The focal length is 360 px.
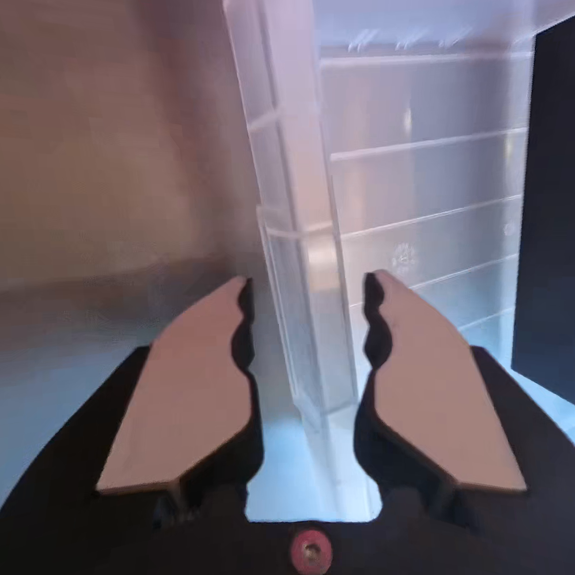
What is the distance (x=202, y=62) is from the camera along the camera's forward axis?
0.429ft

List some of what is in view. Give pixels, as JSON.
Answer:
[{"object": "clear plastic tub", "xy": [301, 199]}]

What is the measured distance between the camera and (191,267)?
0.14 m

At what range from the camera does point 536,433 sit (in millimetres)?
66

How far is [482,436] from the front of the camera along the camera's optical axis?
2.60 inches

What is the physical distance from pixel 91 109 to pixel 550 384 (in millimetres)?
254

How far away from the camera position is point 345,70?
145mm

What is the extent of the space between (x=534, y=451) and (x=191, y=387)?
0.07m

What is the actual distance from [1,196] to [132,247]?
3.9 cm

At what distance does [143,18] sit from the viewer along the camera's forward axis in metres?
0.12

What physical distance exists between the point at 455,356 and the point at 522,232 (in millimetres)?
150

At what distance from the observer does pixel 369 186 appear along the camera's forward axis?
160 millimetres

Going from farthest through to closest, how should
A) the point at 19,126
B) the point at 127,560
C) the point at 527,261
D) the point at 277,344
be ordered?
the point at 527,261, the point at 277,344, the point at 19,126, the point at 127,560

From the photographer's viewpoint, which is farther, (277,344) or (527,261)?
(527,261)

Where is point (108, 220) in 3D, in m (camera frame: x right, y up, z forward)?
(-0.062, 0.023, 0.131)

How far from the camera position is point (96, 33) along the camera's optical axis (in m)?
0.12

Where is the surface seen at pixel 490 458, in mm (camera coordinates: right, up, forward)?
(38, -32, 62)
